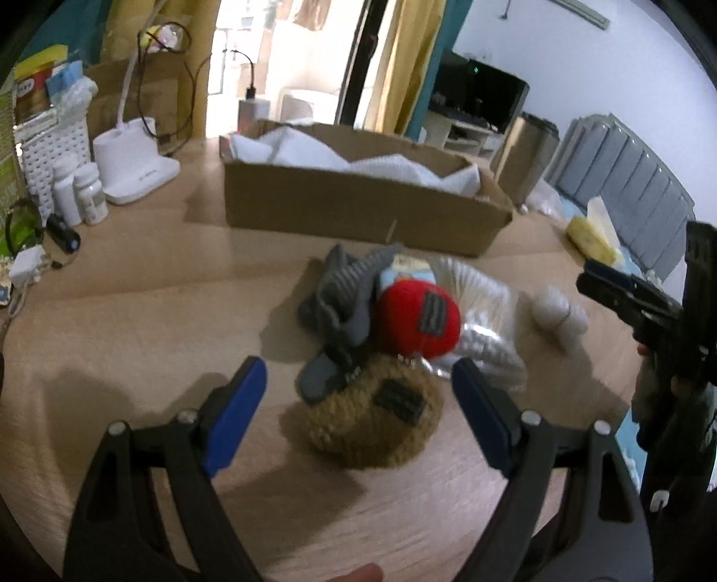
pixel [241, 162] camera depth - 17.0 cm
viewer distance to pixel [475, 176] - 27.6 cm
estimated depth of pixel [265, 309] - 17.7 cm
nearer of pixel [233, 359] and the brown plush at [377, 421] - The brown plush at [377, 421]
sensor-to-pixel [233, 420] distance - 7.7 cm
farther of pixel [277, 313] and pixel [332, 86] - Pixel [332, 86]
